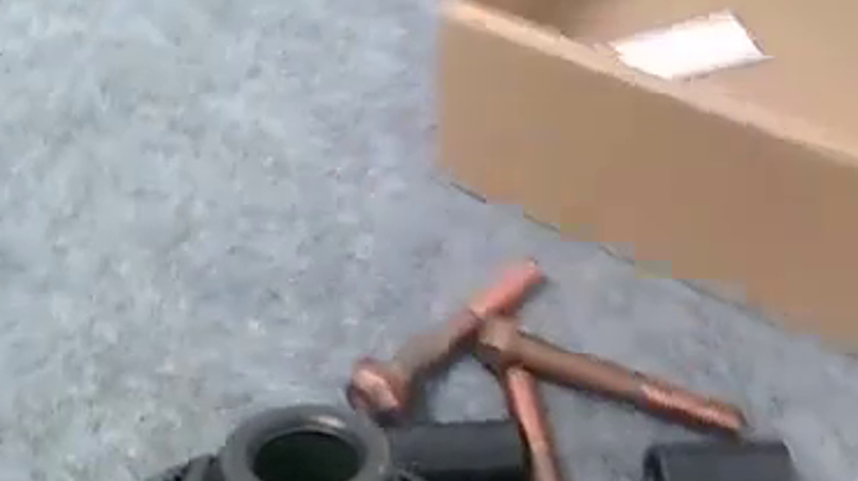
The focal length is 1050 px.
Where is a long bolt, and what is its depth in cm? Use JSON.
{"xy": [505, 345], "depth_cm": 29.4}
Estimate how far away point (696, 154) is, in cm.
28.1
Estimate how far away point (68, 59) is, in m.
0.396
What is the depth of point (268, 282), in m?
0.330
